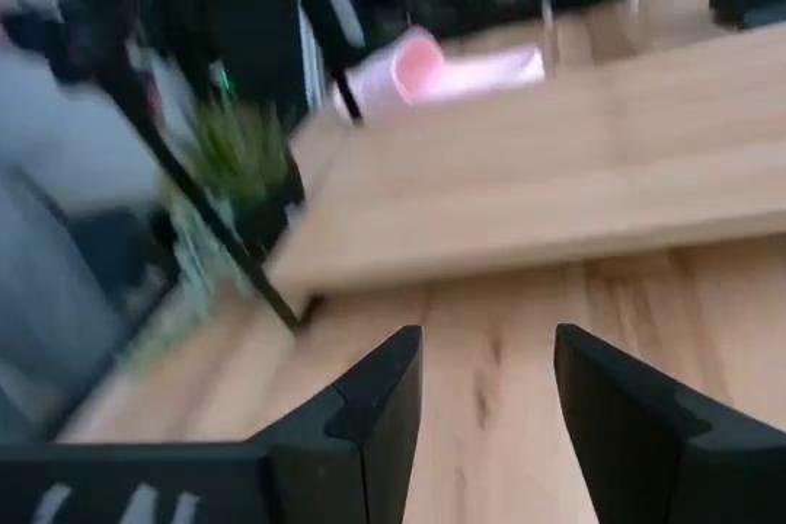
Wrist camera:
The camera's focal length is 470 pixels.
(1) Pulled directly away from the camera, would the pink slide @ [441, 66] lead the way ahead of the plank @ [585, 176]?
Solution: Yes.
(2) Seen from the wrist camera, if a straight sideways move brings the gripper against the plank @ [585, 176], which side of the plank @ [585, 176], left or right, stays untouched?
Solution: Right.
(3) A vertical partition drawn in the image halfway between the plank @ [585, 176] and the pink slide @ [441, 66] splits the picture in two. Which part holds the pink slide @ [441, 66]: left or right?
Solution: Left.
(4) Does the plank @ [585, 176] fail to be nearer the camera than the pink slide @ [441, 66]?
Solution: No.
